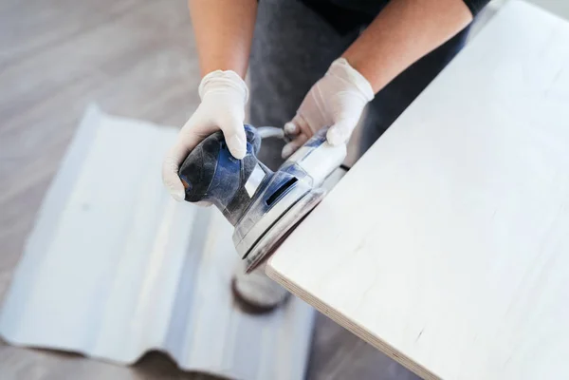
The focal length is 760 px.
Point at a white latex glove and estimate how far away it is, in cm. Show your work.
Position in the image: (210, 121)
Edges: (168, 190), (240, 77)
Size in pixels = √((240 - 168)² + (190 - 77)²) = 134 px
Real size ≈ 18.1 cm
Distance from the camera = focal length · real size / size in pixels = 760 · 18.1 / 134 = 102.7 cm
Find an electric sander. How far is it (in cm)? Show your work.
Position in the image: (260, 187)
Edges: (186, 193), (339, 164)
Size in pixels = √((339 - 186)² + (193 - 164)²) = 156 px
Real size ≈ 19.7 cm
Distance from the camera = focal length · real size / size in pixels = 760 · 19.7 / 156 = 96.0 cm
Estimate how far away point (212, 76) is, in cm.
109.4
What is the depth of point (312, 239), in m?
0.930
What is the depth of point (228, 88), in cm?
108.7
